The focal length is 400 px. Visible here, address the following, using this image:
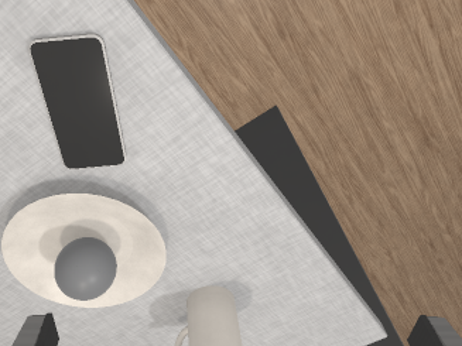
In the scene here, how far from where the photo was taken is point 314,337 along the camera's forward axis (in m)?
0.679

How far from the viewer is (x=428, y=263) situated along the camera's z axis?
2.126 m

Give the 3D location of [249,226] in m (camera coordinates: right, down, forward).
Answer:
(0.021, 0.068, 0.519)

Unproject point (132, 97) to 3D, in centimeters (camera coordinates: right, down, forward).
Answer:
(-10.1, -7.6, 39.4)

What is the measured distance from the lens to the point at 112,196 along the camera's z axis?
0.463 metres

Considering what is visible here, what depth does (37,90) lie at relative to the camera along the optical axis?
1.230 feet

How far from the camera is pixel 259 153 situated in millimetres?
1341

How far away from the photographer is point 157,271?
1.683 ft

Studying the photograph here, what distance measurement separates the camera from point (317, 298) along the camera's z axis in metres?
0.622

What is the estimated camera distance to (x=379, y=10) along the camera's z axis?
52.74 inches

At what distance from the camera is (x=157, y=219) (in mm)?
492

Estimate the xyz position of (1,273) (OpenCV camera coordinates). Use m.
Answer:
(-0.308, 0.135, 0.512)
